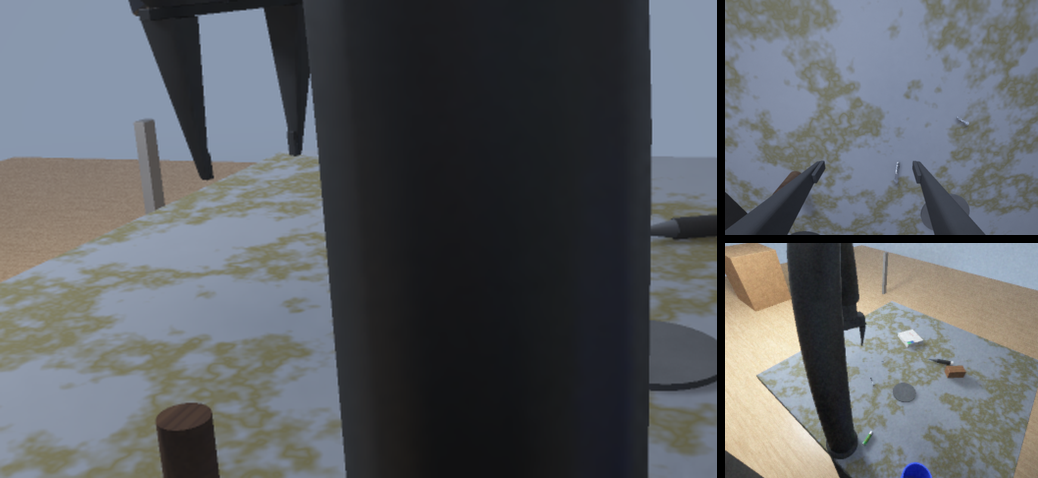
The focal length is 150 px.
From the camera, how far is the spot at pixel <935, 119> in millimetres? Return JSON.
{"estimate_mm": 212}
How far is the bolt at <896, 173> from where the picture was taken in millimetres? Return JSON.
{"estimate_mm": 233}
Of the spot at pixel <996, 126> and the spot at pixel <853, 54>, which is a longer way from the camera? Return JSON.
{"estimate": "spot at pixel <996, 126>"}
